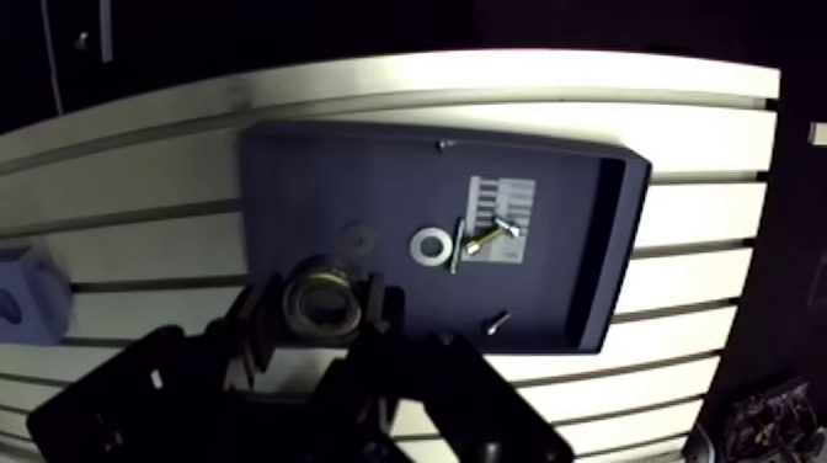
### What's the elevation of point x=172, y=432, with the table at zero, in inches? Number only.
7.3

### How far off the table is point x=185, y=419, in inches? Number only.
7.2

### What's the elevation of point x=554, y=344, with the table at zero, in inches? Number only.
0.8

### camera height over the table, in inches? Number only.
9.6

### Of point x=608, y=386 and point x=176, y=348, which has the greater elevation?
point x=176, y=348

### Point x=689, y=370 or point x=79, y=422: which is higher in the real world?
point x=79, y=422

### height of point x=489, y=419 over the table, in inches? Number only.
6.8

